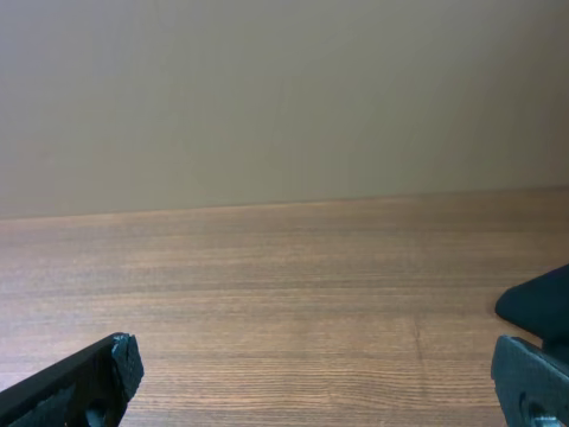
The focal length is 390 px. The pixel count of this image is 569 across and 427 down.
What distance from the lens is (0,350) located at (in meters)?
0.400

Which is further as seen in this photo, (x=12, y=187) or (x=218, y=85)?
(x=12, y=187)

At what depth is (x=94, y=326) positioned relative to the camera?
16.33 inches

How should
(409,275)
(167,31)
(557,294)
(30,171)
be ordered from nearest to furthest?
(557,294)
(409,275)
(167,31)
(30,171)

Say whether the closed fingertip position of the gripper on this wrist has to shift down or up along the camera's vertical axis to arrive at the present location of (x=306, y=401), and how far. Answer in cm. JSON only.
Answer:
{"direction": "down", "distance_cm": 11.1}

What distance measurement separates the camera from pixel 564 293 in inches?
13.92

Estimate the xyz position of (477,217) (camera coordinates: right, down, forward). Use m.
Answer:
(0.274, 0.006, 0.524)

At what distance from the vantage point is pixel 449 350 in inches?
12.72

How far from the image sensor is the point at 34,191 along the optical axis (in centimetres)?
67.9

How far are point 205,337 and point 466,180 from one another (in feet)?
1.520

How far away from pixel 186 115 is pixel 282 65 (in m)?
0.164

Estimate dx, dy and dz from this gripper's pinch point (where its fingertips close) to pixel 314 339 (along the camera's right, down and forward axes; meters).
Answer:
(0.021, 0.083, 0.262)

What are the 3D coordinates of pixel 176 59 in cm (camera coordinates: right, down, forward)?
(-15.2, -21.7, 55.4)

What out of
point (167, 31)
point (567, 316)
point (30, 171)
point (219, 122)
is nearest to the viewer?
point (567, 316)

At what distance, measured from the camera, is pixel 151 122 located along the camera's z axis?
0.602 meters

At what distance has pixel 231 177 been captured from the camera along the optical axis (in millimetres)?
633

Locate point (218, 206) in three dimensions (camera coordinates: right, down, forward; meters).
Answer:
(-0.109, -0.011, 0.657)

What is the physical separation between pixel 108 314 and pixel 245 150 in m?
0.305

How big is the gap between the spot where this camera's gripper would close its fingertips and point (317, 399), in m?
0.233

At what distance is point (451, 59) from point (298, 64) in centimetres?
21.4

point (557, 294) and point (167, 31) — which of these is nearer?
point (557, 294)

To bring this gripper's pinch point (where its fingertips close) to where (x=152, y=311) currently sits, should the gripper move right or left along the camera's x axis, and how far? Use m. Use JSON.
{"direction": "left", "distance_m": 0.148}

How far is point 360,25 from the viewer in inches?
19.99

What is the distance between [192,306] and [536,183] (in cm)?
55.3

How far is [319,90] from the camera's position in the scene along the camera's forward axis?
55.5 cm

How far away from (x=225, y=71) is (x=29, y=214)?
0.438 meters

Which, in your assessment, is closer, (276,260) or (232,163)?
(276,260)
